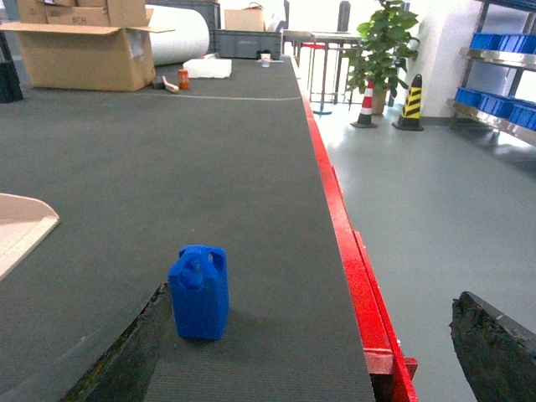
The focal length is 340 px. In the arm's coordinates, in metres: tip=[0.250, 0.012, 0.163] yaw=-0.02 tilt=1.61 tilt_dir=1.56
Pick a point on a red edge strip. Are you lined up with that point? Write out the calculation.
Red edge strip: pixel (344, 243)
Spot straight below the gripper: below the image
Error right in the image ≈ 0.097 m
Error up in the image ≈ 0.343 m
Image right, in the arm's axes = (cos(yaw), sin(yaw)) = (cos(-0.02), sin(-0.02)) = (1.000, -0.020)
Image up, in the arm's axes = (-sin(yaw), cos(yaw)) = (0.020, 1.000)
Move = error right × image right + error up × image up = 0.097 × (1.000, -0.020) + 0.343 × (0.020, 1.000) = (0.104, 0.341) m
Target = tip + move = (0.250, 0.012) + (0.104, 0.341) = (0.354, 0.353) m
Length of the move = √(0.104² + 0.341²) = 0.357 m
Lined up (within 0.02 m)? 0.357 ≥ 0.02, so no
